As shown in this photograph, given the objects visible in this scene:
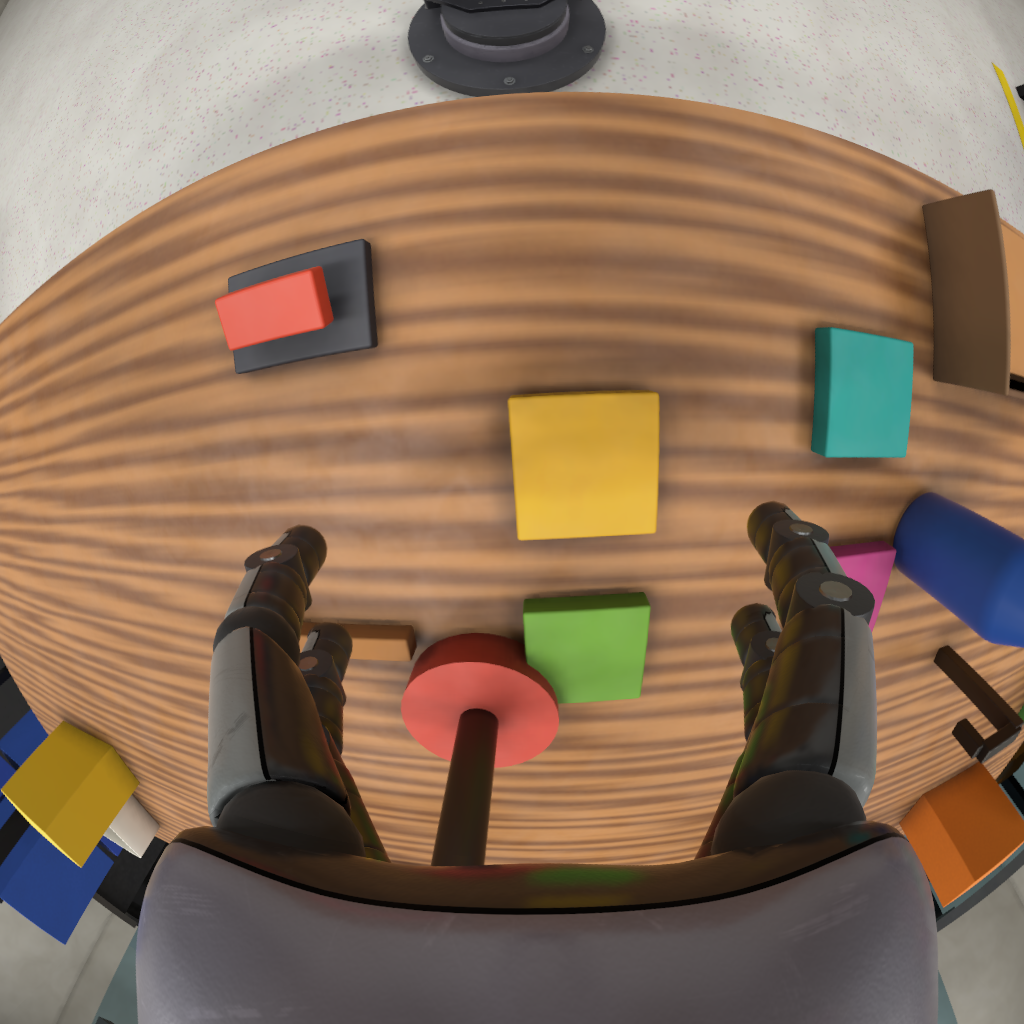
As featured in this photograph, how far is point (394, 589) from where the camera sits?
266 millimetres

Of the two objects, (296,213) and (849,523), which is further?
(849,523)

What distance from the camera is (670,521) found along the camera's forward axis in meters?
0.24

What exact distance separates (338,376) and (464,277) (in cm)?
8.7

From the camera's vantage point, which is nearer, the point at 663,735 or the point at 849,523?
the point at 849,523

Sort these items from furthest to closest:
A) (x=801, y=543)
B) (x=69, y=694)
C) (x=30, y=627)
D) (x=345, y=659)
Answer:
(x=69, y=694)
(x=30, y=627)
(x=345, y=659)
(x=801, y=543)

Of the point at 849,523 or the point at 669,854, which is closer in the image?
the point at 849,523

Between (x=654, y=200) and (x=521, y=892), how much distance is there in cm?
26.0

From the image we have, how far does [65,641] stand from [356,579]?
48.8 cm

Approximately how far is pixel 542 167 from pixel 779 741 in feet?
0.82

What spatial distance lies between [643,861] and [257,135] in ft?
5.47

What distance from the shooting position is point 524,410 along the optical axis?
20.8 centimetres

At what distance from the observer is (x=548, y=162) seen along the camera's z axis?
7.02 inches

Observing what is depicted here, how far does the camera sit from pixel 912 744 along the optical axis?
324 mm

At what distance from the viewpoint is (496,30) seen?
526 millimetres

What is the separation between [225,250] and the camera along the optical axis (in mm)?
196

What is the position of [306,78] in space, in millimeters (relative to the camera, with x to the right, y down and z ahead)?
(-543, -1145, 657)

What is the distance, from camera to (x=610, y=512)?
0.733 feet

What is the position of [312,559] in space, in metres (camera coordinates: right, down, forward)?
(-0.058, 0.014, 0.118)

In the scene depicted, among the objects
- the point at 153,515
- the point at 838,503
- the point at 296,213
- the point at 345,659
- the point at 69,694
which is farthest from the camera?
the point at 69,694

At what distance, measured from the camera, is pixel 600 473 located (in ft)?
0.71

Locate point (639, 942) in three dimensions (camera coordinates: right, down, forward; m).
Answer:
(0.009, 0.029, 0.019)

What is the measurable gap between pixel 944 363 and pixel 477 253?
312mm
